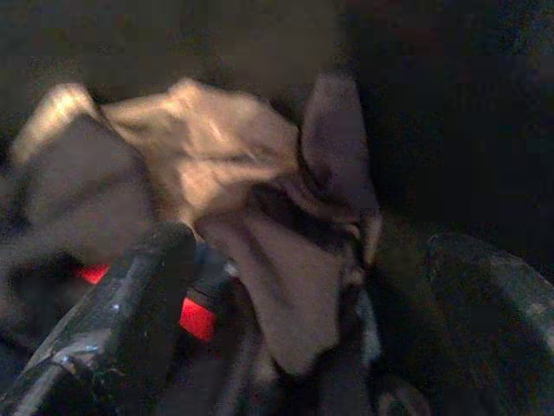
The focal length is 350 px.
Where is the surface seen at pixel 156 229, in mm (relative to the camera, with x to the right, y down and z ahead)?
(-32, 5, 91)

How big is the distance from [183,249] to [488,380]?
0.243ft

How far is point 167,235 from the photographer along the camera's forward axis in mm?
86

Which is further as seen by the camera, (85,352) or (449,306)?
(449,306)

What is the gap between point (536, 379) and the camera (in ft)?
0.204

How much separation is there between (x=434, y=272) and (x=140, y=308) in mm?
74

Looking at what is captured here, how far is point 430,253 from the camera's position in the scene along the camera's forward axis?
0.318 feet

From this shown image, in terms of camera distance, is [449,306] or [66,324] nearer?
[66,324]

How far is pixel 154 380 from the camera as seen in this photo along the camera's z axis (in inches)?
2.72

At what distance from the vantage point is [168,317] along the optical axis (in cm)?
7.7

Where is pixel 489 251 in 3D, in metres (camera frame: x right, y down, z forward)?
(0.048, 0.010, 0.081)

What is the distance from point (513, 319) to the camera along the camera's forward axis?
66mm

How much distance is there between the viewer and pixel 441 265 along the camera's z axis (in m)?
0.091

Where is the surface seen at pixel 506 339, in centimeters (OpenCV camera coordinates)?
(4.4, 2.5, 6.8)

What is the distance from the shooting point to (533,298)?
65mm

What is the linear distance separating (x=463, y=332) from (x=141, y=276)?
73 mm

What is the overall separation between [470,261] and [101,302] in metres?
0.077

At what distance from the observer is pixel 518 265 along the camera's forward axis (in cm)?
7.3
